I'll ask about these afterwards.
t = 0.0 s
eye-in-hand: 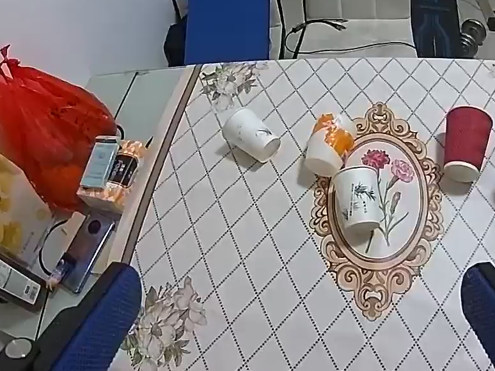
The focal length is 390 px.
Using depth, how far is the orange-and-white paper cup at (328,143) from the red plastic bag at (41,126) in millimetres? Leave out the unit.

532

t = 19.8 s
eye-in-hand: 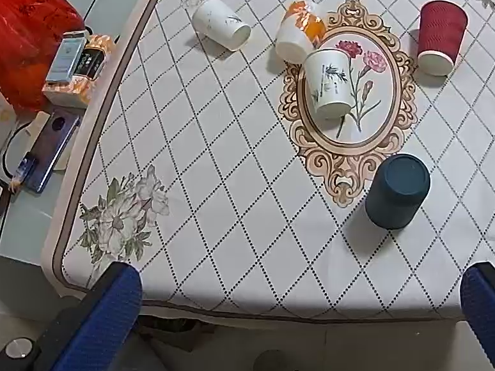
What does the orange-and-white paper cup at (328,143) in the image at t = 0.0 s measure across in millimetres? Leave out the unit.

65

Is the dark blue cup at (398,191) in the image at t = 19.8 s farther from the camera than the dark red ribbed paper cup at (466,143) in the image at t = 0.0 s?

Nope

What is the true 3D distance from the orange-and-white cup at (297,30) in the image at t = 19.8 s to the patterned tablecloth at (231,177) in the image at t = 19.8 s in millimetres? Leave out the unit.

248

